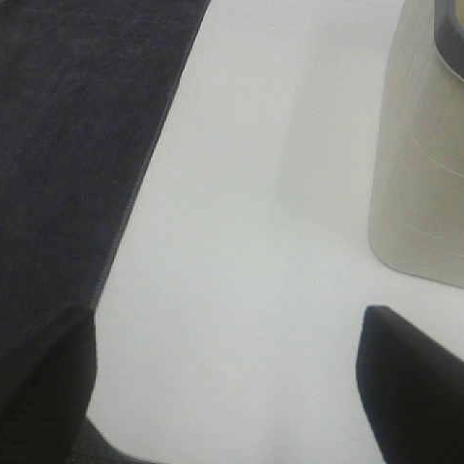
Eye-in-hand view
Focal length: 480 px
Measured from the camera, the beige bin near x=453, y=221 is 319 millimetres away.
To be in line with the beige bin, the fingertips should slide 152 millimetres to the right.
